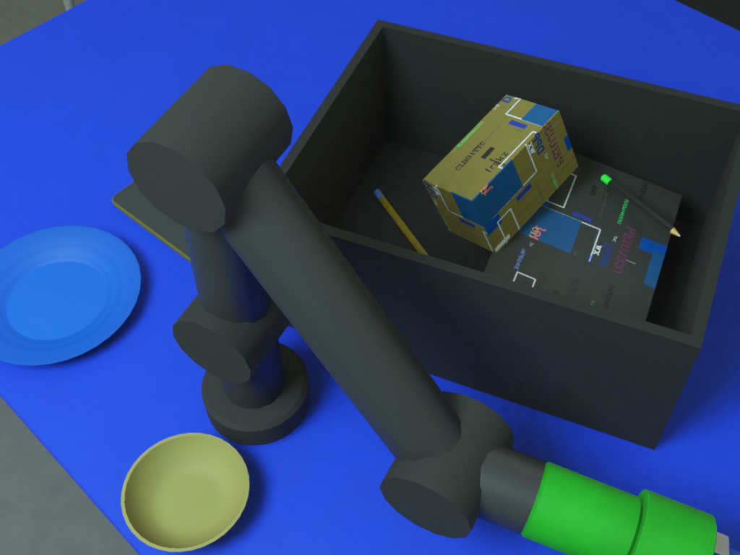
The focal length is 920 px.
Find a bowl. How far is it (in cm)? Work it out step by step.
Pixel: (185, 492)
Endpoints: (138, 538), (231, 445)
Span in the image = sqrt((231 - 138)^2 + (538 - 445)^2) = 132 px
Physical span: about 11.2 cm
Distance from the camera = focal length * physical span / span in the image = 920 * 11.2 / 132 = 78.1 cm
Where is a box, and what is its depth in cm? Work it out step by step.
Pixel: (501, 172)
Endpoints: (447, 228), (559, 114)
Span in the image = sqrt((559 - 447)^2 + (228 - 114)^2) = 160 px
Physical span: about 15.4 cm
Distance from the camera = focal length * physical span / span in the image = 920 * 15.4 / 160 = 88.5 cm
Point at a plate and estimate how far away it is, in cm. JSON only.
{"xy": [63, 293], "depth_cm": 98.3}
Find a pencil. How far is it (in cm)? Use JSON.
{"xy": [399, 222], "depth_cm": 102.4}
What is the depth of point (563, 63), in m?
0.938
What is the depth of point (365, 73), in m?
0.976
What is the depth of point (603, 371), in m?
0.794
